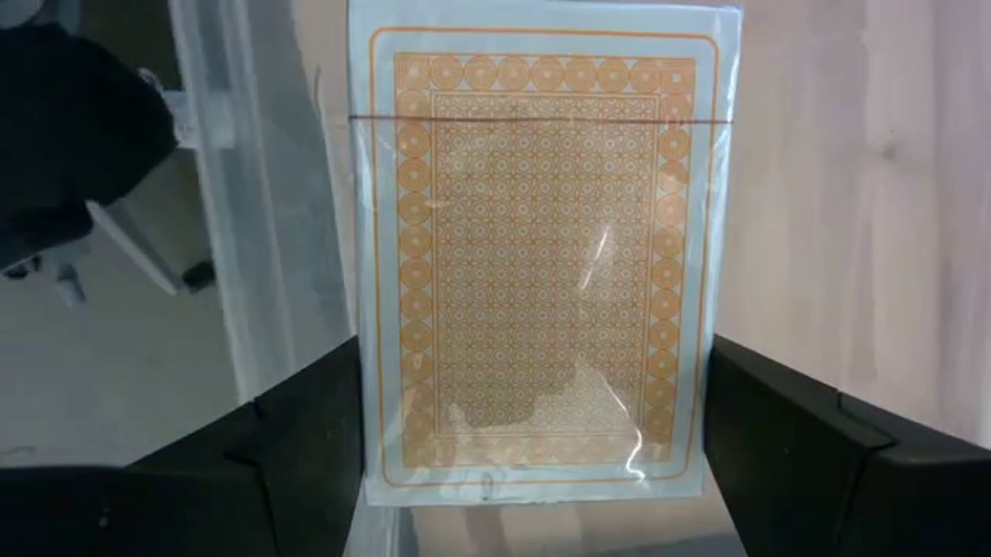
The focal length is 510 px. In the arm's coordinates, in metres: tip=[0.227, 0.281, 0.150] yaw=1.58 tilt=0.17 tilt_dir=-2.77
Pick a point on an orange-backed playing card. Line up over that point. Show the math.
Orange-backed playing card: at (541, 232)
Where the gripper would land: (541, 360)
Error right in the picture: about -0.002 m
Error up in the picture: about 0.029 m
Picture right, in the arm's axes = (cos(yaw), sin(yaw)) = (cos(1.58), sin(1.58)) = (-0.009, 1.000)
Picture up, in the arm's axes = (-sin(yaw), cos(yaw)) = (-1.000, -0.009)
Move = error right * picture right + error up * picture up = -0.002 * (-0.009, 1.000) + 0.029 * (-1.000, -0.009) = (-0.029, -0.002) m
New position = tip + move = (0.227, 0.281) + (-0.029, -0.002) = (0.198, 0.279) m
Distance to move = sqrt((-0.029)^2 + (-0.002)^2) = 0.029 m
Lined up before moving (within 0.02 m)? 0.029 >= 0.02, so no
